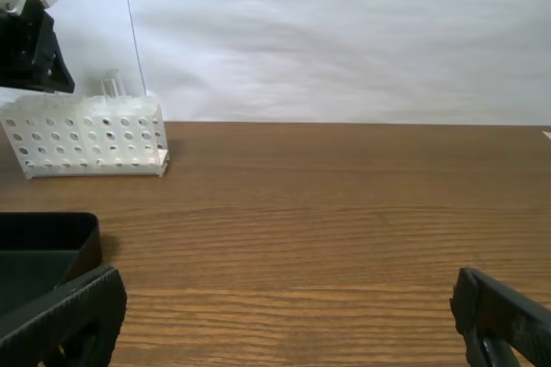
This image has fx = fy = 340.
Q: What distance lies between the black tray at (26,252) and the tips of the gripper? I need it in centimetres. No need to be exact.
A: 35cm away.
